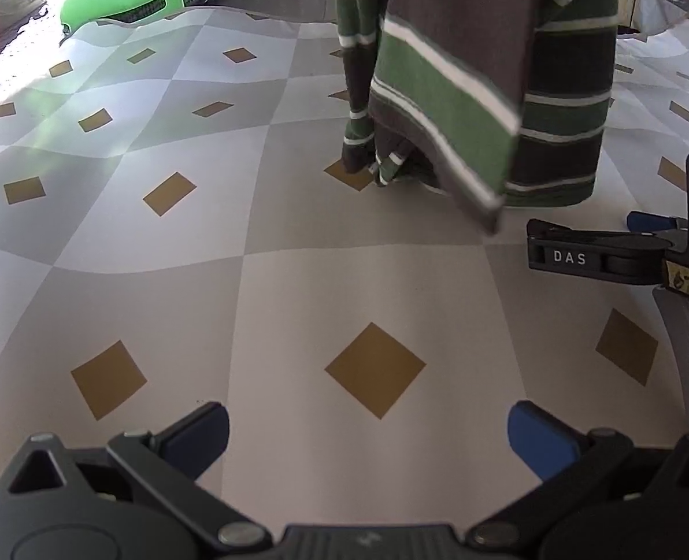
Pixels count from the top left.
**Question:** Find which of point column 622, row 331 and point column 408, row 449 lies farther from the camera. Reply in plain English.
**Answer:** Point column 622, row 331 sits farther back.

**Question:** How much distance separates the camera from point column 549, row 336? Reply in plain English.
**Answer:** Point column 549, row 336 sits about 25.0 cm away.

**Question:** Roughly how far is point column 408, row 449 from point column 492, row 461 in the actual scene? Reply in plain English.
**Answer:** It's about 4.6 cm.

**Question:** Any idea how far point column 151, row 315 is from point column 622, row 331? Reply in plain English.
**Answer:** About 32.5 cm apart.

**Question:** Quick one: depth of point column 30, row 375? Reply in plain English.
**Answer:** Somewhere near 22.5 cm.

